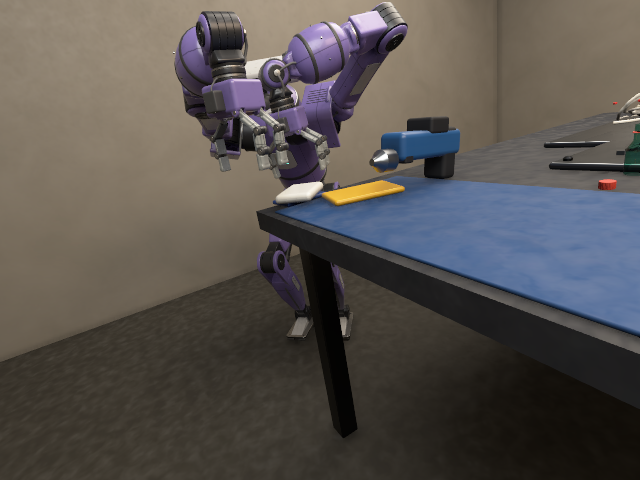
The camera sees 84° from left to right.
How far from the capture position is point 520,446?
1001 mm

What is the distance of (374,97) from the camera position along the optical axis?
280.0cm

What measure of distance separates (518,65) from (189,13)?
9.501ft

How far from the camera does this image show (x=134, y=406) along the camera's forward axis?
1.412 metres

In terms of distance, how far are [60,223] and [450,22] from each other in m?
3.290

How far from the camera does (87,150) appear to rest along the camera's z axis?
1.920 meters

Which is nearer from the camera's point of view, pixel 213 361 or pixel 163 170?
pixel 213 361

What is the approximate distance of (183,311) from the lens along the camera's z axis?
83.79 inches

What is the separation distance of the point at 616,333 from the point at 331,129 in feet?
3.283

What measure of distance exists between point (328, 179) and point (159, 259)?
1.328 metres

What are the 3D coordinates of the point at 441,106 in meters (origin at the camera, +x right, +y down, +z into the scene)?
(1.094, -1.202, 3.187)

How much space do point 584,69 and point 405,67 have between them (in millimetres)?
1446

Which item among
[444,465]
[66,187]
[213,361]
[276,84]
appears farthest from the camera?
[66,187]

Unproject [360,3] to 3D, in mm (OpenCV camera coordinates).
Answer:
(294, -1719, 2573)

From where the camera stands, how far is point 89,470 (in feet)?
3.800

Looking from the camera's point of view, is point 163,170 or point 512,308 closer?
point 512,308

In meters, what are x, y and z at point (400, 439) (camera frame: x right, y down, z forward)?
(0.246, 0.610, 1.082)

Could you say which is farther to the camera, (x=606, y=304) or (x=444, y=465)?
(x=444, y=465)

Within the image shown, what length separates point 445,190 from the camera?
810 mm

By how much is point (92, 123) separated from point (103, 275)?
2.805ft

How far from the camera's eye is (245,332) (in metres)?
1.796

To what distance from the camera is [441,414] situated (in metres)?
1.144

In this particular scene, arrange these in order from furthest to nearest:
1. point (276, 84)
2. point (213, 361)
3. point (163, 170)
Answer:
point (163, 170), point (213, 361), point (276, 84)
